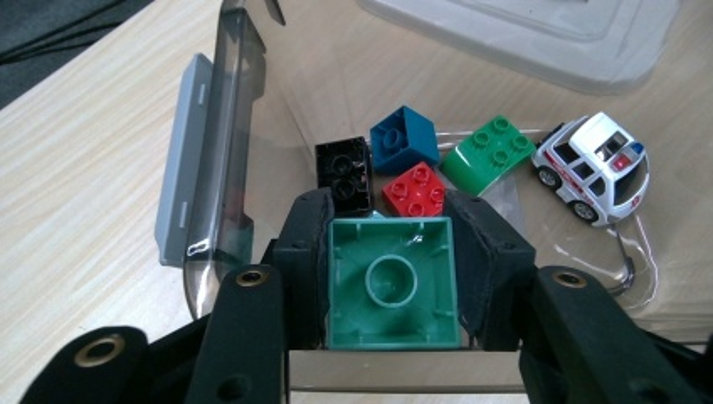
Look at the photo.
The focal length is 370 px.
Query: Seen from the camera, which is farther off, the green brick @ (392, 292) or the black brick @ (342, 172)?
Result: The black brick
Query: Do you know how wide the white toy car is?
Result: 6.2 centimeters
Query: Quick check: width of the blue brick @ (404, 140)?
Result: 4.2 centimeters
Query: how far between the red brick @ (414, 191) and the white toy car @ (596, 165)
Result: 9.9 centimeters
